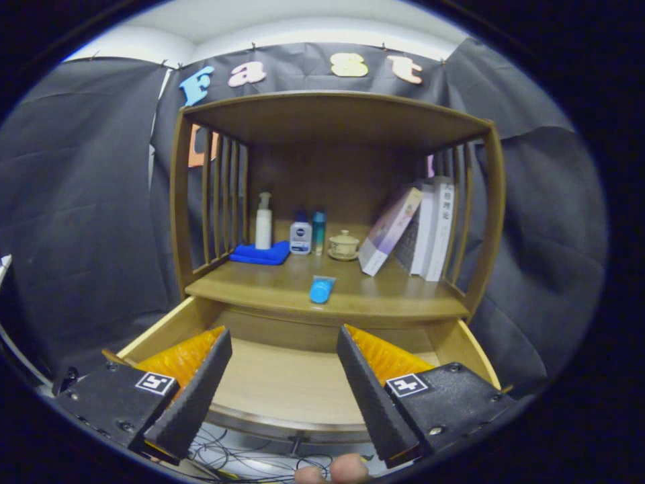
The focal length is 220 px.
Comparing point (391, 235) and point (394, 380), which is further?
point (391, 235)

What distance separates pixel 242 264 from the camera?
1.657ft

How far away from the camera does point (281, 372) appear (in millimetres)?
286

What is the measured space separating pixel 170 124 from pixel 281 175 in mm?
855

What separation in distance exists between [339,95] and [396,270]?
46.5cm

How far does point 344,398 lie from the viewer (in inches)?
9.39

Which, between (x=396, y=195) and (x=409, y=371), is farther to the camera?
(x=396, y=195)

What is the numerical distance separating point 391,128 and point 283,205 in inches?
15.74

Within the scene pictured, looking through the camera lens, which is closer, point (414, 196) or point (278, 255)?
point (414, 196)

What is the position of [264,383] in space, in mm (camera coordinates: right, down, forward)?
(-80, 253, 256)

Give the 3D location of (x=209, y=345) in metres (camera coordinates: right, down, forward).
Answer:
(-0.066, 0.073, 0.103)

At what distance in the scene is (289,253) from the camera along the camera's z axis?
62.8 cm

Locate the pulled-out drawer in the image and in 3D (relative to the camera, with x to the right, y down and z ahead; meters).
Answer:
[285, 386], at (-0.047, 0.255, 0.257)

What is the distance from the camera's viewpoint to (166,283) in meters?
1.018

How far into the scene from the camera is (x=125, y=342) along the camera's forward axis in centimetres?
72.9

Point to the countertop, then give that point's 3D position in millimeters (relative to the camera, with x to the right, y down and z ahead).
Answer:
(391,296), at (134, 117, 385)

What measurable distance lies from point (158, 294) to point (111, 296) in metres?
0.336

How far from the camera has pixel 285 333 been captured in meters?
0.399

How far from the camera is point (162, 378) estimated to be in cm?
5.3
